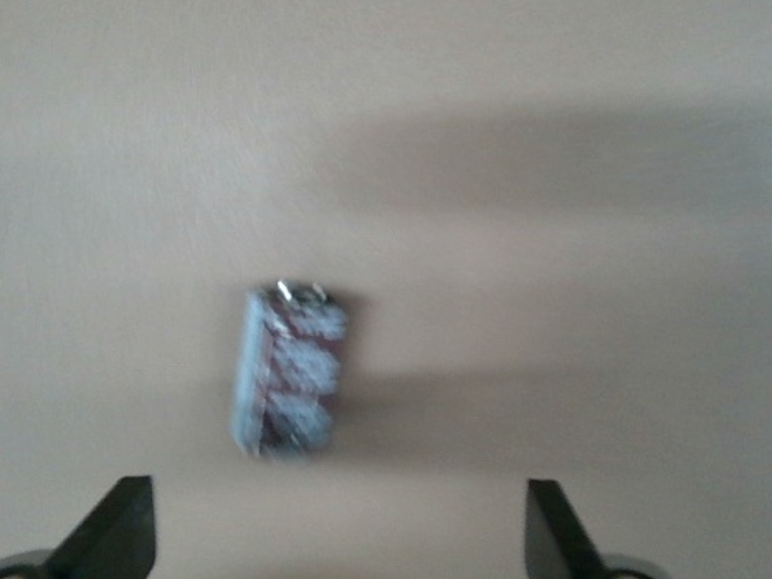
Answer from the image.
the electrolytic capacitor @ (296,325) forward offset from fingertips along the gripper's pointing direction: 2.5 cm
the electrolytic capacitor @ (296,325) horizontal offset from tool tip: 1.4 cm left
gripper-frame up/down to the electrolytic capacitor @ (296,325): 4.5 cm up
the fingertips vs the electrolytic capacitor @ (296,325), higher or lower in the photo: lower
